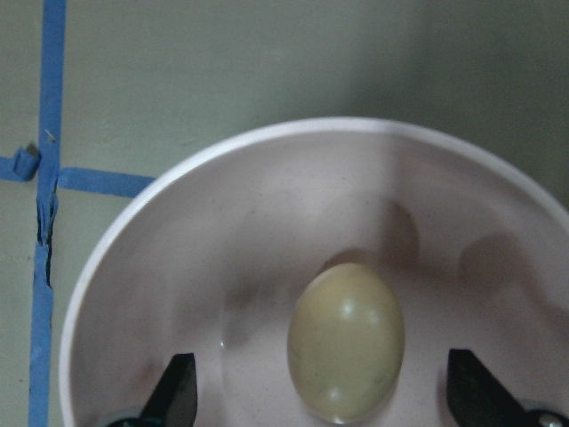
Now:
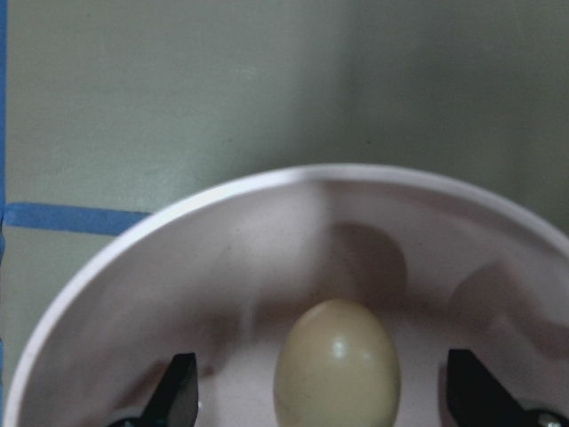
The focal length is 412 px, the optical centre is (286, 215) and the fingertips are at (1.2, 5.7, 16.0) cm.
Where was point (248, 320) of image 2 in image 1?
[268, 286]
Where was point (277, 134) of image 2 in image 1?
[301, 112]
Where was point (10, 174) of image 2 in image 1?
[64, 142]
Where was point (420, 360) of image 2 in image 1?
[425, 329]
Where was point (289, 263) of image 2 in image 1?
[308, 230]
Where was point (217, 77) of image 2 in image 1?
[248, 58]
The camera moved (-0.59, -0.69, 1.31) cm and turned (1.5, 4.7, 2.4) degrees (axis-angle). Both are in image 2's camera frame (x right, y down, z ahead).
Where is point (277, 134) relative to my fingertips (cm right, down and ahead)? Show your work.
In image 1: (301, 112)
Lens distortion: small
With the camera's turn undone = (301, 112) rotated by (-1.5, -4.7, -2.4) degrees = (263, 123)
Shift in x = 263 - 277 = -14 px
Pixels from centre = 263 - 286 = -23 px
Depth = (focal length * move right - pixels from centre * move ahead) / shift = (412 * (-0.59) - (-23) * 1.31) / (-14) = (-243.08 - (-30.13)) / (-14) = -212.95 / (-14) = 15.2 cm
Right of the camera = (x - centre x) * depth / focal length = (277 - 286) * 15.2 / 412 = -0.3 cm
Down from the camera = (y - centre y) * depth / focal length = (134 - 215) * 15.2 / 412 = -3.0 cm
Offset = (right, down, depth) - fingertips = (-0.3, -3.0, 15.2) - (1.2, 5.7, 16.0) = (-1.5, -8.7, -0.8) cm
Between the fingers? no
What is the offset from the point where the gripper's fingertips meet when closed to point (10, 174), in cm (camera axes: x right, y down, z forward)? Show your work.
In image 1: (64, 142)
Lens distortion: small
With the camera's turn undone = (64, 142) rotated by (-1.5, -4.7, -2.4) degrees = (16, 160)
Shift in y = 160 - 174 = -14 px
Pixels from centre = 160 - 215 = -55 px
Depth = (focal length * move down - pixels from centre * move ahead) / shift = (412 * (-0.69) - (-55) * 1.31) / (-14) = (-284.28 - (-72.05)) / (-14) = -212.23 / (-14) = 15.2 cm
Right of the camera = (x - centre x) * depth / focal length = (10 - 286) * 15.2 / 412 = -10.2 cm
Down from the camera = (y - centre y) * depth / focal length = (174 - 215) * 15.2 / 412 = -1.5 cm
Offset = (right, down, depth) - fingertips = (-10.2, -1.5, 15.2) - (1.2, 5.7, 16.0) = (-11.4, -7.2, -0.8) cm
Between the fingers? no
